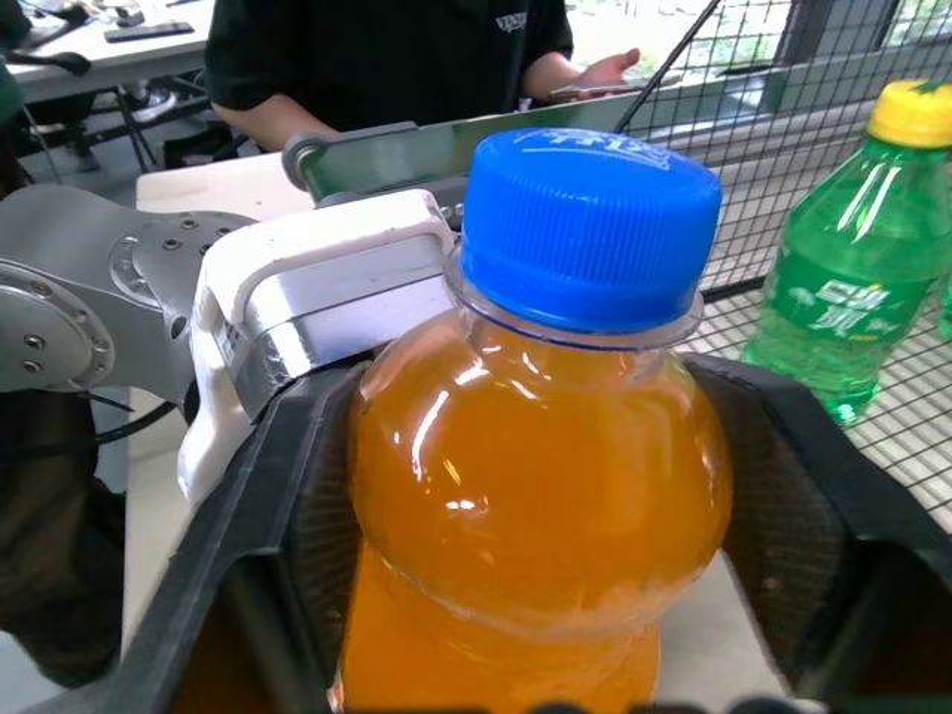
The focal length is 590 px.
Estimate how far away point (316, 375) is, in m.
0.089
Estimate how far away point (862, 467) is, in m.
0.064
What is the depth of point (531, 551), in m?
0.074
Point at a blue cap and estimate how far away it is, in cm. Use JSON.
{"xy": [589, 226], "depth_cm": 5.8}
